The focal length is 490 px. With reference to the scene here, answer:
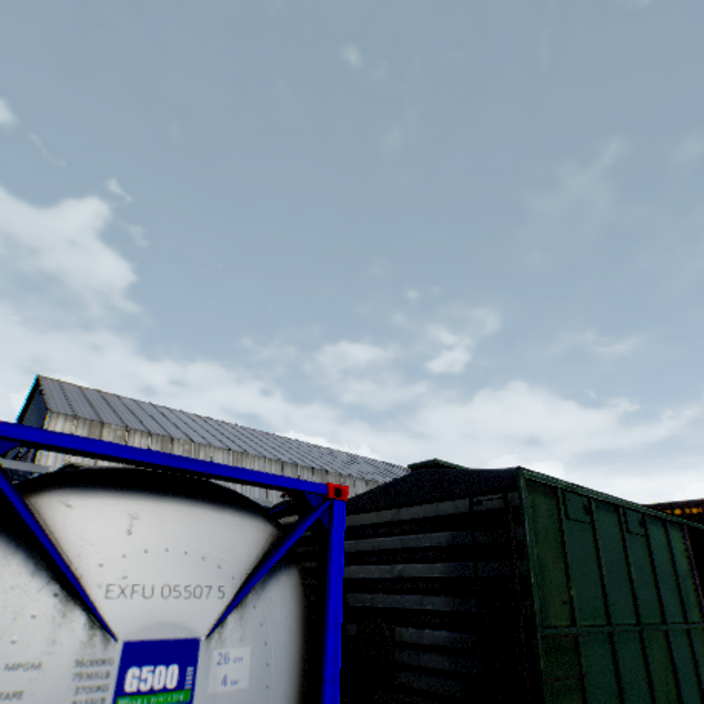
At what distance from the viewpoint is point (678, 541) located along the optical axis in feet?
26.7

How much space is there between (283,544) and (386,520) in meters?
3.34

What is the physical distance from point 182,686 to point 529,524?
3.81m

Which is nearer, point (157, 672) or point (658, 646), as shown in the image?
point (157, 672)

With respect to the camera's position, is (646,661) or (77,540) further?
(646,661)

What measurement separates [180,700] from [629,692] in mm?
5476

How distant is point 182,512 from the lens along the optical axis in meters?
3.53

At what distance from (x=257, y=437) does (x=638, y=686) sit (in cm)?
4084

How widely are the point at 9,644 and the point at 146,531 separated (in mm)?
912

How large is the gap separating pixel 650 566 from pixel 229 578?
6627mm

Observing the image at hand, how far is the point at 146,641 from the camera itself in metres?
2.96

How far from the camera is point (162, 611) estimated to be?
3084 mm

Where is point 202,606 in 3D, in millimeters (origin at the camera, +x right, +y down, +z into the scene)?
(-1022, 1760, 3263)

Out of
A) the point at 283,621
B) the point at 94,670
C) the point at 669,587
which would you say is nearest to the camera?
the point at 94,670

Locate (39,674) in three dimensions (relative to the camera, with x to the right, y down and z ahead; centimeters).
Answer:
(-172, 179, 261)

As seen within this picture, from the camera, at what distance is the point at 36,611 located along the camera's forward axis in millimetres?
2738

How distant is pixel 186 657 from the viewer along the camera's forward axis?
307 centimetres

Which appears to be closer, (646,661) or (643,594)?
(646,661)

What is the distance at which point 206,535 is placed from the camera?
11.7 feet

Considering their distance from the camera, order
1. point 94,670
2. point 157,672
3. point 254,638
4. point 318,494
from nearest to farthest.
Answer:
point 94,670 → point 157,672 → point 254,638 → point 318,494

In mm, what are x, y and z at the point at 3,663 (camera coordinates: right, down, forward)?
(-1878, 1698, 2568)

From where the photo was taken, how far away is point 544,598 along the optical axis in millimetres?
5128

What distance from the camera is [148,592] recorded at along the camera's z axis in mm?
3088
